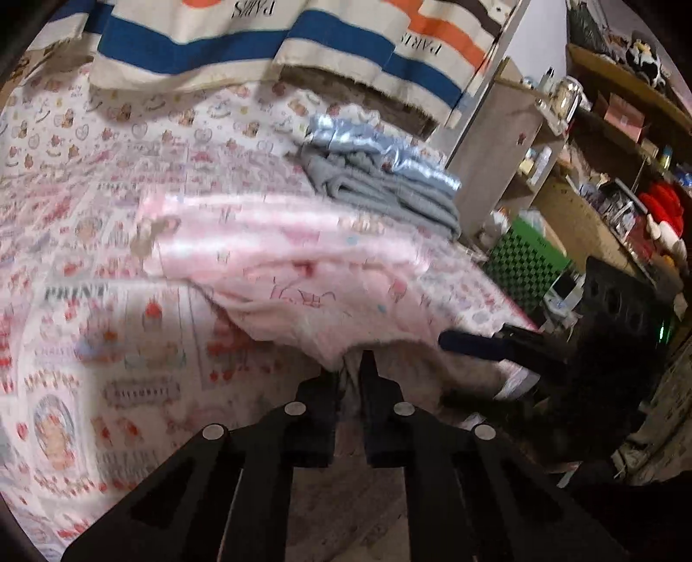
- Is the surface at [216, 379] out past 0.06 m from the camera? Return JSON.
- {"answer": true}
- Is the surface at [360, 171] out past 0.6 m from the camera? Return JSON.
- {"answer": false}
- Is the surface at [147, 151] out past 0.16 m from the camera? Return JSON.
- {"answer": true}
